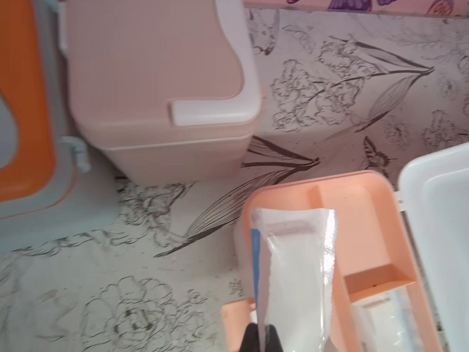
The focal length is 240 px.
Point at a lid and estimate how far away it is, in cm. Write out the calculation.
Position in the image: (162, 70)
Edges: (69, 71), (253, 60)
Size in the image = √((253 − 69)² + (71 − 60)²) = 184 px
Actual size ≈ 14.3 cm
Distance from the camera = focal length × actual size ÷ size in the image = 240 × 14.3 ÷ 184 = 18.7 cm
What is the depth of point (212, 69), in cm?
20.3
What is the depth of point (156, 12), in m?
0.204
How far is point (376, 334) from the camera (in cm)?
21.8
